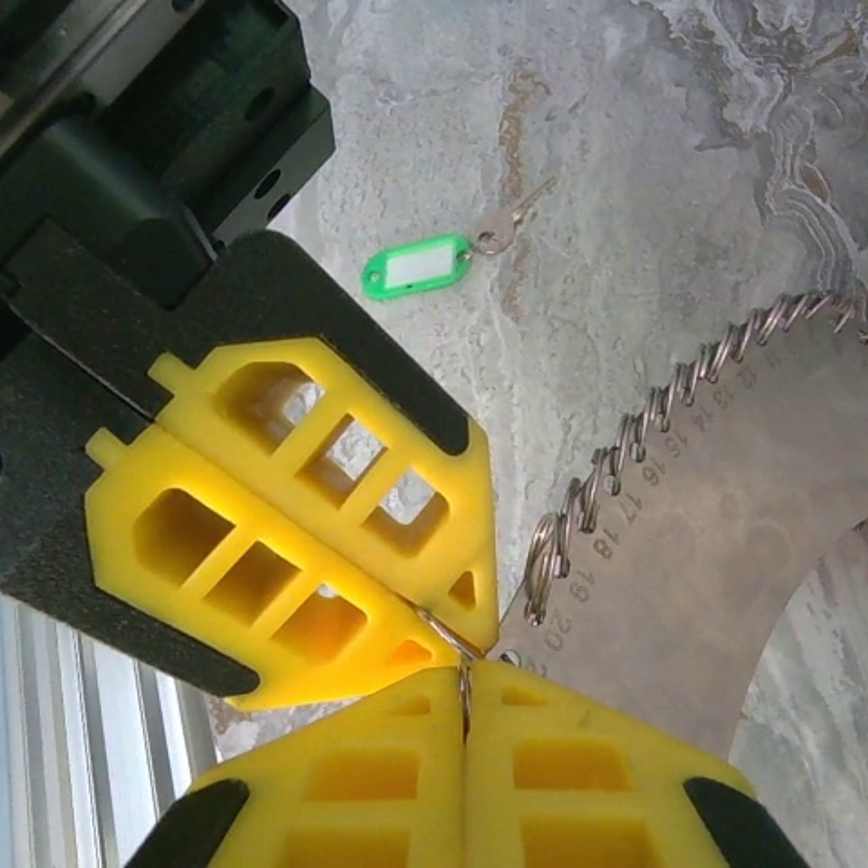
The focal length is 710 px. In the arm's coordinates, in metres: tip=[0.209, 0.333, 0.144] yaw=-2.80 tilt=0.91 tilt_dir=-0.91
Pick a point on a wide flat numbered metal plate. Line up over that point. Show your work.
Wide flat numbered metal plate: pixel (818, 525)
Going straight down, the gripper lands at: (632, 716)
Error right in the picture ≈ 0.054 m
Error up in the picture ≈ 0.037 m
Picture right, in the arm's axes = (cos(yaw), sin(yaw)) = (cos(-2.80), sin(-2.80)) = (-0.942, -0.335)
Picture up, in the arm's axes = (-sin(yaw), cos(yaw)) = (0.335, -0.942)
Move = error right × picture right + error up × picture up = 0.054 × (-0.942, -0.335) + 0.037 × (0.335, -0.942) = (-0.038, -0.053) m
Target = tip + move = (0.209, 0.333) + (-0.038, -0.053) = (0.171, 0.280) m
Distance to move = √((-0.038)² + (-0.053)²) = 0.065 m
Lined up to begin with (within 0.02 m)? 0.065 ≥ 0.02, so no
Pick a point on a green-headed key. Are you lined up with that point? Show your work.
Green-headed key: pixel (415, 270)
Going straight down, the gripper lands at: (632, 716)
Error right in the picture ≈ -0.067 m
Error up in the picture ≈ 0.167 m
Picture right, in the arm's axes = (cos(yaw), sin(yaw)) = (cos(-2.80), sin(-2.80)) = (-0.942, -0.335)
Picture up, in the arm's axes = (-sin(yaw), cos(yaw)) = (0.335, -0.942)
Move = error right × picture right + error up × picture up = -0.067 × (-0.942, -0.335) + 0.167 × (0.335, -0.942) = (0.119, -0.135) m
Target = tip + move = (0.209, 0.333) + (0.119, -0.135) = (0.328, 0.198) m
Distance to move = √(0.119² + (-0.135)²) = 0.180 m
Lined up (within 0.02 m)? 0.180 ≥ 0.02, so no
